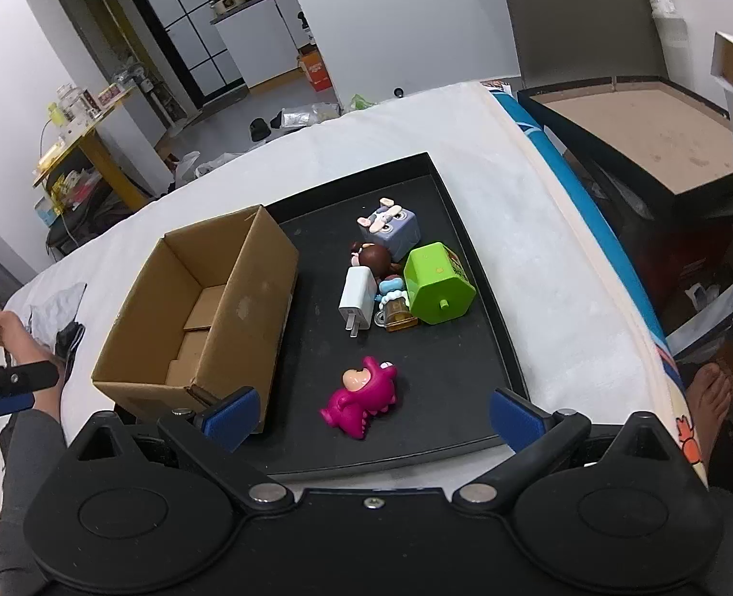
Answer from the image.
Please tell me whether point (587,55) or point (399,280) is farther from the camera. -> point (587,55)
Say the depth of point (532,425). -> approx. 0.092 meters
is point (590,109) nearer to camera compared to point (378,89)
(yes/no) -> yes
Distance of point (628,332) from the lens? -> approx. 0.235 meters
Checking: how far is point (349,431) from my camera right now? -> approx. 0.264 meters
